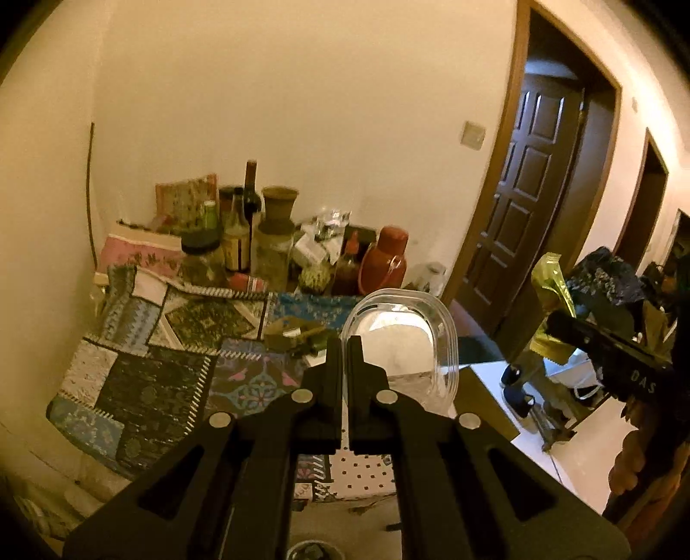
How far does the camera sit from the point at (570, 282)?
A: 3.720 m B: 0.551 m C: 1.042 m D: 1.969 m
C
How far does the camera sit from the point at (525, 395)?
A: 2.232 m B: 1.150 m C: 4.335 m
B
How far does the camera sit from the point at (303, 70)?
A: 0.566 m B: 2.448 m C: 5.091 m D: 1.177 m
A
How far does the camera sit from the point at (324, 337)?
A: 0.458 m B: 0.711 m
A
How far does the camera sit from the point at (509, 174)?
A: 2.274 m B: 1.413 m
B
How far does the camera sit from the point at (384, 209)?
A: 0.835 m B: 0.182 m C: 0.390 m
A
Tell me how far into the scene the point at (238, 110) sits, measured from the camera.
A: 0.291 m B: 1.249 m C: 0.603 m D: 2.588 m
C
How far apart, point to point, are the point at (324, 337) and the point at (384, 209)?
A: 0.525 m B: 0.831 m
A
